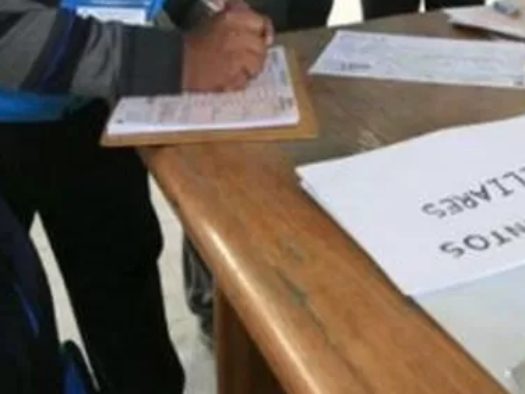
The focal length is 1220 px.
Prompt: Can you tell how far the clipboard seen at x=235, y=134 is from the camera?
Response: 46.0 in

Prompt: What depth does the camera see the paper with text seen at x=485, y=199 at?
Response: 40.7 in

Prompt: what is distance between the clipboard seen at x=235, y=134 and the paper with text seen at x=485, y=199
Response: 10.4 in

